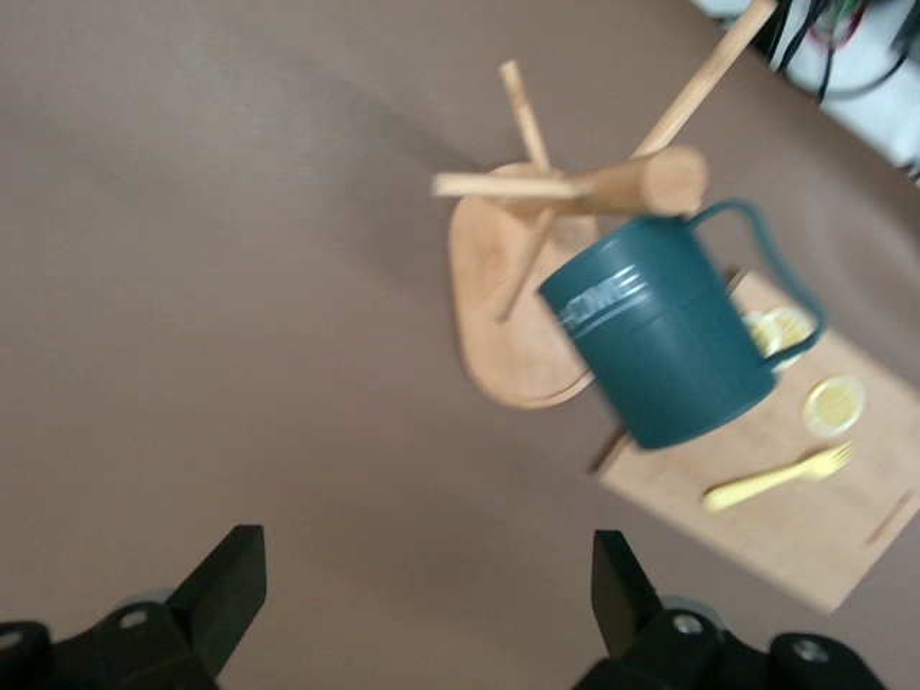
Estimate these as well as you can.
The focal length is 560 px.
Query: In a straight line, how far is the dark teal cup near (650, 316) from the fingertips? Use inches.
Result: Around 5.3 in to the dark teal cup near (650, 316).
